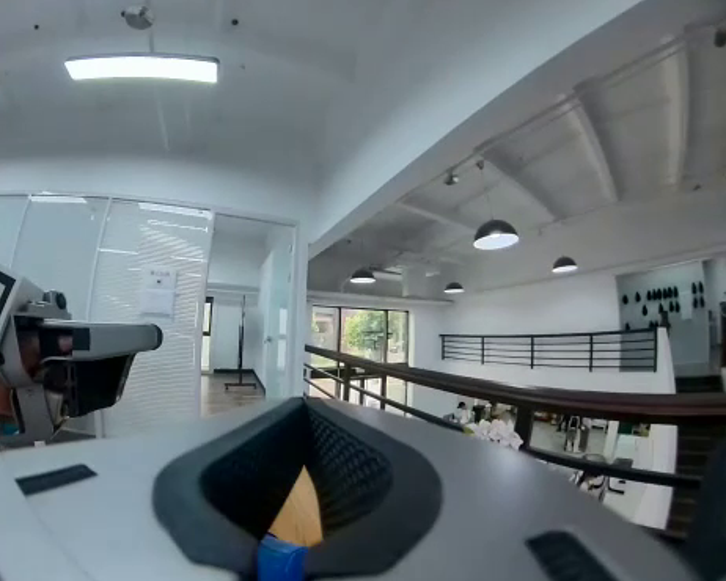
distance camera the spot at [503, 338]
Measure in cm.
The spot at [503, 338] lies at roughly 677.5 cm from the camera.
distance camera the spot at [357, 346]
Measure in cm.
The spot at [357, 346] lies at roughly 749.7 cm from the camera.
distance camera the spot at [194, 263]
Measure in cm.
The spot at [194, 263] lies at roughly 197.3 cm from the camera.
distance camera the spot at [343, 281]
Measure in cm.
The spot at [343, 281] lies at roughly 633.9 cm from the camera.
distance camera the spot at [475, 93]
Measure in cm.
The spot at [475, 93] lies at roughly 94.7 cm from the camera.
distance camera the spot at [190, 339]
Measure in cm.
The spot at [190, 339] lies at roughly 187.2 cm from the camera.
